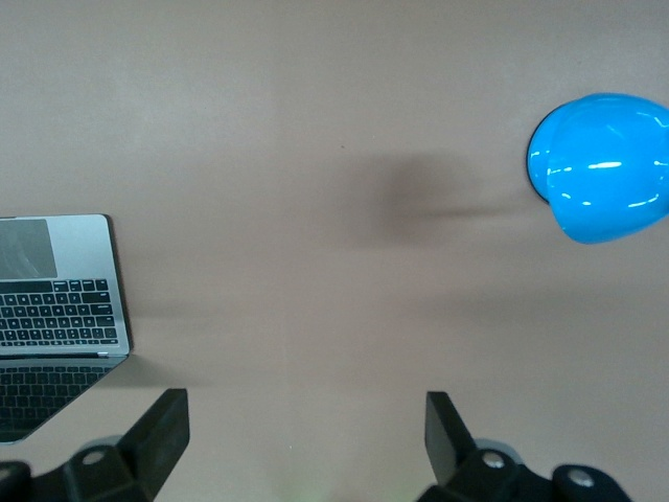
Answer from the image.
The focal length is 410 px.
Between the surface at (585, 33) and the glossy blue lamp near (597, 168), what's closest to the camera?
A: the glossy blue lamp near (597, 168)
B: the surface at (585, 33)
A: the glossy blue lamp near (597, 168)

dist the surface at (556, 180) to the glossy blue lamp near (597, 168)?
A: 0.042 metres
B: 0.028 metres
B: 0.028 metres

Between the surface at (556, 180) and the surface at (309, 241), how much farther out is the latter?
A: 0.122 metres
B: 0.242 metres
B: 0.242 metres

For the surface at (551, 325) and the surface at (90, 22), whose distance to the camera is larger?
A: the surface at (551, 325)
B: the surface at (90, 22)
A: the surface at (551, 325)

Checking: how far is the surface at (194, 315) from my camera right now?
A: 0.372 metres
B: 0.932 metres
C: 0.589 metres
C: 0.589 metres

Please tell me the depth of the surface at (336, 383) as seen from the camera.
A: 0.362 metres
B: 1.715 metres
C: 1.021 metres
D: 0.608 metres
D: 0.608 metres

